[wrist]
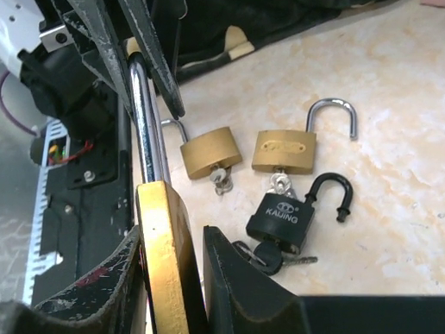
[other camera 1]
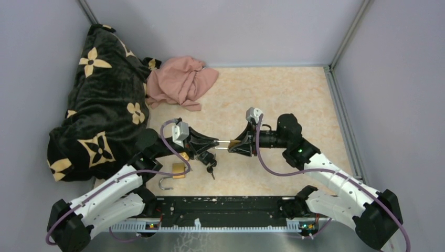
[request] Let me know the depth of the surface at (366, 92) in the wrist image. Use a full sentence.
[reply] The distance from the camera to the surface at (366, 92) in the wrist image comes out to 47.2cm.
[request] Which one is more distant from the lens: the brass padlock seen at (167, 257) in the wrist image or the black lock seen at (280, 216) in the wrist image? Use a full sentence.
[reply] Between the brass padlock seen at (167, 257) in the wrist image and the black lock seen at (280, 216) in the wrist image, the greater distance from the camera belongs to the black lock.
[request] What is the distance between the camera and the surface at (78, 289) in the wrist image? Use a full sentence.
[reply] From the lens, the surface at (78, 289) in the wrist image is about 8.1cm away.
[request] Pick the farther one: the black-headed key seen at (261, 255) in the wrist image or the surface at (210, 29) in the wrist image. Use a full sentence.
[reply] From the camera's viewpoint, the farther of the black-headed key seen at (261, 255) in the wrist image and the surface at (210, 29) in the wrist image is the surface at (210, 29) in the wrist image.
